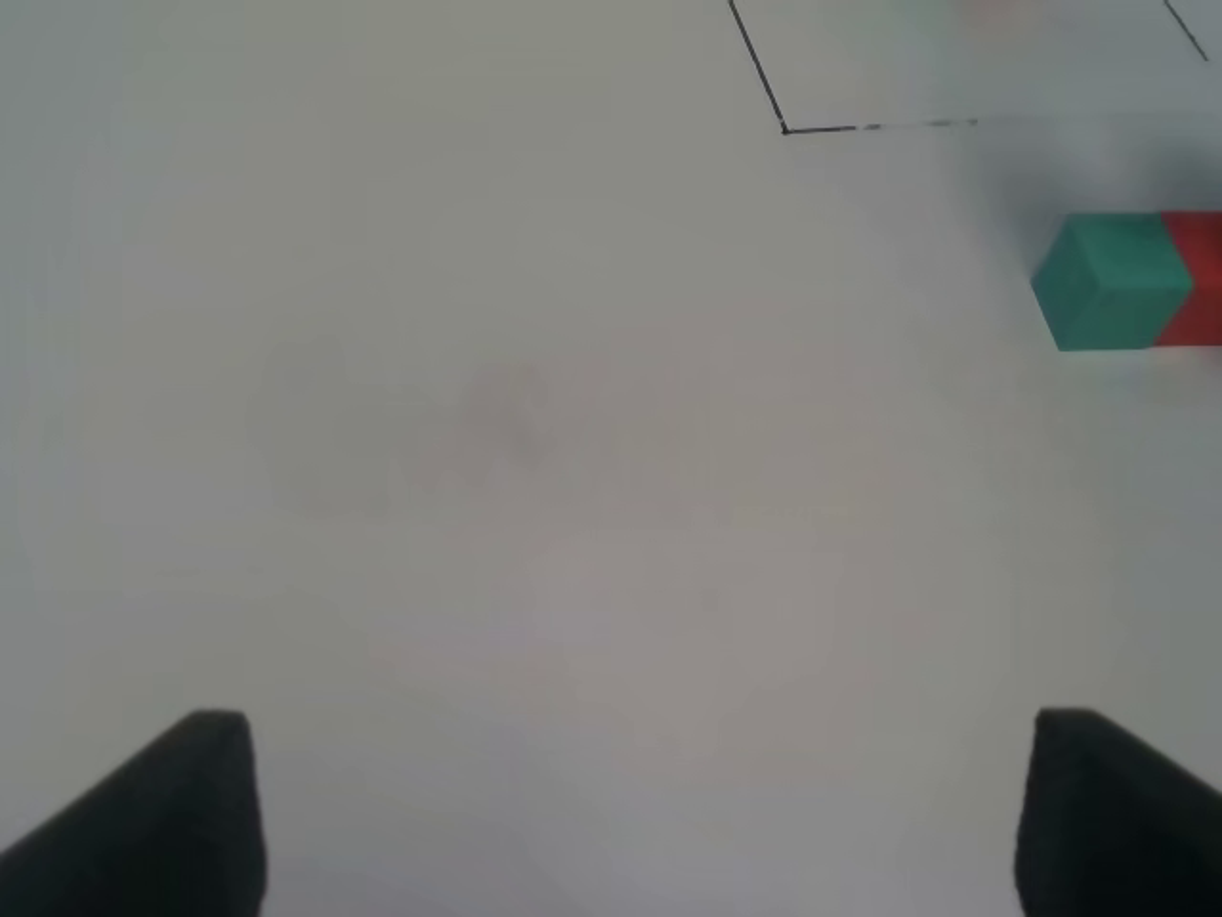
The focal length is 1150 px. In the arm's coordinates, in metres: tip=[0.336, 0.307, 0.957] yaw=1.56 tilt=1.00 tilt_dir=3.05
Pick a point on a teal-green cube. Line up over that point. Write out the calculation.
Teal-green cube: at (1114, 277)
Going straight down, the gripper lands: below the picture
Gap right in the picture ≈ 0.216 m
Gap up in the picture ≈ 0.267 m
Picture right, in the arm's axes = (cos(yaw), sin(yaw)) = (cos(1.56), sin(1.56)) = (0.011, 1.000)
Picture up, in the arm's axes = (-sin(yaw), cos(yaw)) = (-1.000, 0.011)
Move = gap right × picture right + gap up × picture up = 0.216 × (0.011, 1.000) + 0.267 × (-1.000, 0.011) = (-0.265, 0.219) m
New position = tip + move = (0.336, 0.307) + (-0.265, 0.219) = (0.071, 0.526) m
Distance to move = √((-0.265)² + 0.219²) = 0.344 m
Already lined up (within 0.02 m)? 0.344 ≥ 0.02, so no
